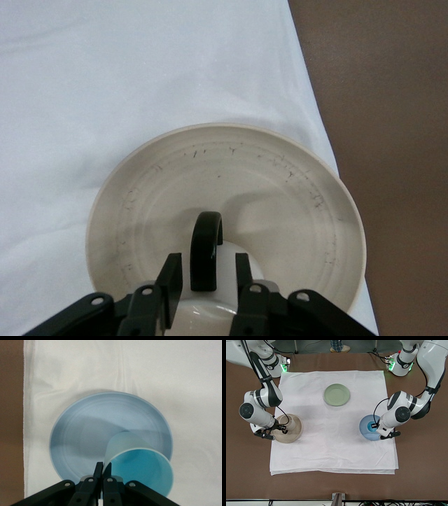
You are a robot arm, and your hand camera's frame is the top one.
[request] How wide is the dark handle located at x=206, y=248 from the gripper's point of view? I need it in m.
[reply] 0.016 m
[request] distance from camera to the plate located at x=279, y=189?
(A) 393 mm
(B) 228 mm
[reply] (B) 228 mm
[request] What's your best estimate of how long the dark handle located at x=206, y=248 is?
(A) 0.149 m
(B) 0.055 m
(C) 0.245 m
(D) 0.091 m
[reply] (B) 0.055 m
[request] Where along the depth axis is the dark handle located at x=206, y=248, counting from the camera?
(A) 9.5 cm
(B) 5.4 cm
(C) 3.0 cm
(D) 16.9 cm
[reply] (D) 16.9 cm
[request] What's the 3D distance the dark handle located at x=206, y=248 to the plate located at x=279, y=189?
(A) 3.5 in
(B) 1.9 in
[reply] (A) 3.5 in
